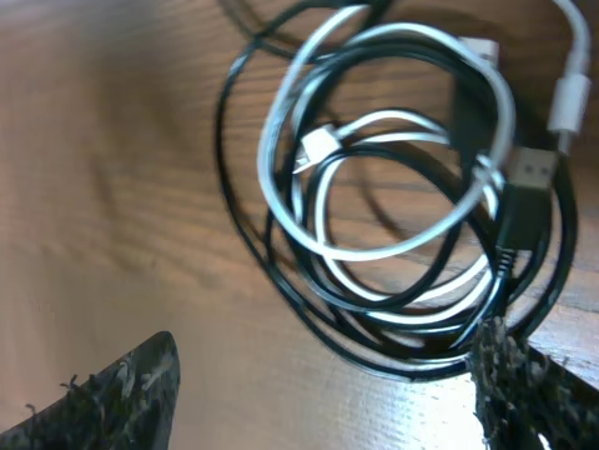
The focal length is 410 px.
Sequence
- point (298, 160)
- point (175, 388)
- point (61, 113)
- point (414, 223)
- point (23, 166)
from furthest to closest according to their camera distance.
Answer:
point (23, 166), point (61, 113), point (298, 160), point (414, 223), point (175, 388)

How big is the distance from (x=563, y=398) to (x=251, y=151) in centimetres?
18.0

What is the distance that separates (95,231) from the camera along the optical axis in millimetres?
321

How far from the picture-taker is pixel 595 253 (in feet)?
0.424

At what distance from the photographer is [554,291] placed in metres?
0.135

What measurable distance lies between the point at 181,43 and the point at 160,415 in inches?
8.54

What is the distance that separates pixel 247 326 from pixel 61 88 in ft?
0.846

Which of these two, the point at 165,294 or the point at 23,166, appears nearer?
the point at 165,294

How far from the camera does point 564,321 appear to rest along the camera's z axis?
136 mm

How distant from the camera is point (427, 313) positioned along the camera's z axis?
0.541ft

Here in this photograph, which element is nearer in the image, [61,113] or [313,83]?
[313,83]

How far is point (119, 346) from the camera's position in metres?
0.316

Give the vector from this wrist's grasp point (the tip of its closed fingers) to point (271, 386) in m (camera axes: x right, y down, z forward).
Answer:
(-0.019, 0.054, 0.128)

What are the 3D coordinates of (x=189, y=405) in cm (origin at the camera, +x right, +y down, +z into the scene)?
(-7.3, 11.9, 27.0)

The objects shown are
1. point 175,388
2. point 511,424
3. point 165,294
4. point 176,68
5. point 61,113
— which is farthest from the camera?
point 61,113

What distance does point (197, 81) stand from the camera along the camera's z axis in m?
0.236

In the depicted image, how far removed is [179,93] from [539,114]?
19.6 cm

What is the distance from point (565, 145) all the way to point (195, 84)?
0.193 meters

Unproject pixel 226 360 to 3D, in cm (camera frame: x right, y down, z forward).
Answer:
(-4.3, 8.1, 24.3)

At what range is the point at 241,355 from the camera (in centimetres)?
23.5

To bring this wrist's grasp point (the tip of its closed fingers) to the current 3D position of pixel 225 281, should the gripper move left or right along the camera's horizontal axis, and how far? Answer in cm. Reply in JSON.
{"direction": "left", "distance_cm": 4.6}

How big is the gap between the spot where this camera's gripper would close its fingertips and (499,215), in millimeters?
84

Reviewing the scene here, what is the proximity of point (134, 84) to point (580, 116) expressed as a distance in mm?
257

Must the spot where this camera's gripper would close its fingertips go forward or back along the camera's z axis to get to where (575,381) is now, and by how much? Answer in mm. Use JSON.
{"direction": "back", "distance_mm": 26}

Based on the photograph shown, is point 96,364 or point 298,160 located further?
point 96,364

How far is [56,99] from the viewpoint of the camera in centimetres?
34.1

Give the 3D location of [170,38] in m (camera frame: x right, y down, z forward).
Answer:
(-0.078, -0.114, 0.247)
